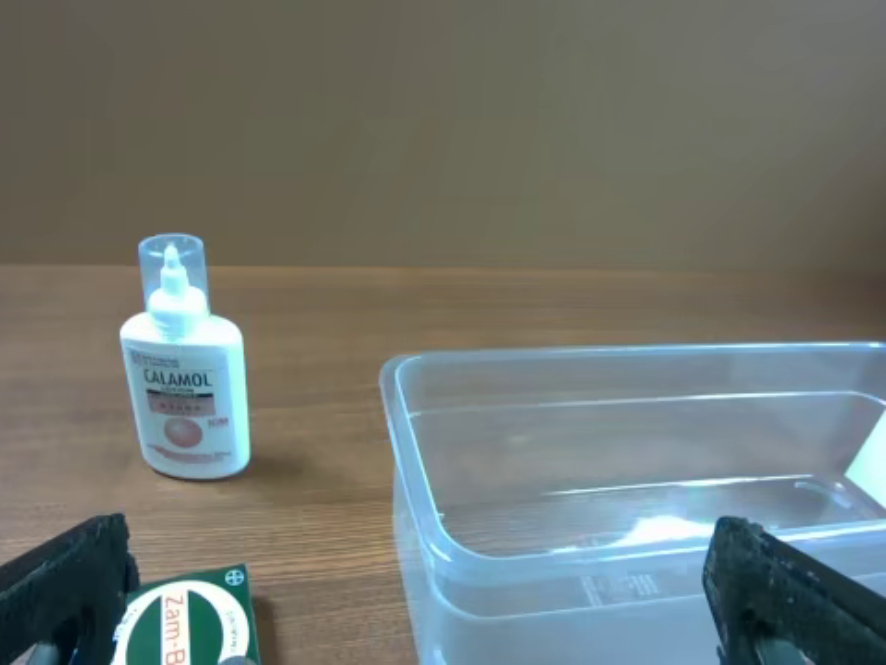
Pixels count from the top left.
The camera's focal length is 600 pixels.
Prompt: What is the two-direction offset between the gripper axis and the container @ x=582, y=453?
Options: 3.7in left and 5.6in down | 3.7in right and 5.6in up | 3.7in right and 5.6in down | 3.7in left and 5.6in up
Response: 3.7in right and 5.6in down

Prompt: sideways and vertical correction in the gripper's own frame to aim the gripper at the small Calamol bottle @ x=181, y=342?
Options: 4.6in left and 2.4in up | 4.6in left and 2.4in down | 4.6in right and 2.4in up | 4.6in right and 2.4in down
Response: 4.6in left and 2.4in down

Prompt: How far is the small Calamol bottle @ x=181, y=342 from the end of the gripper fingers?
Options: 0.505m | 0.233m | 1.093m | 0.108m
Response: 0.233m

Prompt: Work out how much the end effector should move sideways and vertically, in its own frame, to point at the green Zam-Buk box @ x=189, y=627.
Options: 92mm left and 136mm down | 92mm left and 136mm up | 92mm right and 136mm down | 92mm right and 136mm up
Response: 92mm left and 136mm down

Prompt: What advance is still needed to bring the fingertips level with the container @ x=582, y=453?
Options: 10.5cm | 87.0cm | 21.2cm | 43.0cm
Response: 21.2cm

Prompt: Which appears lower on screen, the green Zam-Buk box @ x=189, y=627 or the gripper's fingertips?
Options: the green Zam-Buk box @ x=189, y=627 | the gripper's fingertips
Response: the green Zam-Buk box @ x=189, y=627

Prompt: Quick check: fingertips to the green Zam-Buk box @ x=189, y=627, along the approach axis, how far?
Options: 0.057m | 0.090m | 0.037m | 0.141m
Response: 0.090m

